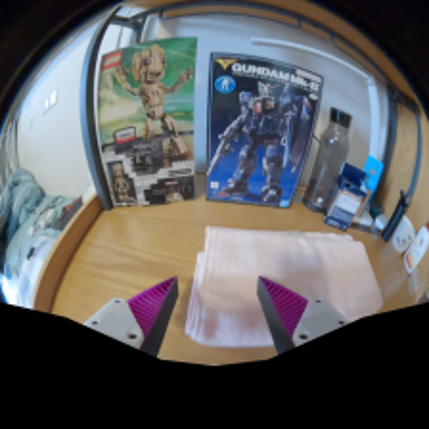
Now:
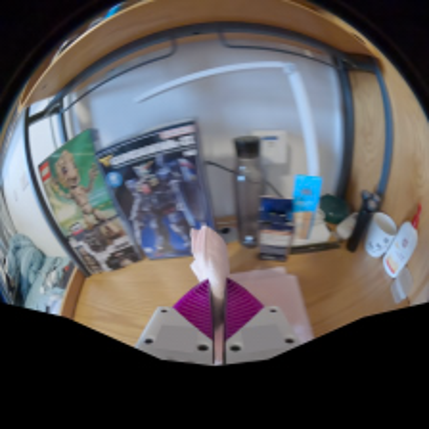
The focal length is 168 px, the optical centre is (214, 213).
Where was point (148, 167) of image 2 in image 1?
[271, 89]
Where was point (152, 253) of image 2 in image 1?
[215, 191]
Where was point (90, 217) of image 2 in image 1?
[156, 123]
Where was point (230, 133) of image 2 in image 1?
hidden
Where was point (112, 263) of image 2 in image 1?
[153, 194]
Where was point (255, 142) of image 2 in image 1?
[348, 116]
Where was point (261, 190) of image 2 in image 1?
[343, 157]
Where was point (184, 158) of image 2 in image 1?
[308, 98]
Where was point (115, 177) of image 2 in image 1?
[228, 83]
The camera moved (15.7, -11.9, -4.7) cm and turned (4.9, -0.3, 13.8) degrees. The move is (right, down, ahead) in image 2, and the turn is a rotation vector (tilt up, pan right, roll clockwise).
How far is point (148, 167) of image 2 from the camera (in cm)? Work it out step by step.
Same point in image 1: (271, 89)
Lens distortion: too large to triangulate
Depth by eye: about 26.1 cm
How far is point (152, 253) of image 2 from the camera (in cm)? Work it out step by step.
Same point in image 1: (215, 191)
Lens distortion: too large to triangulate
Depth by eye: about 40.0 cm
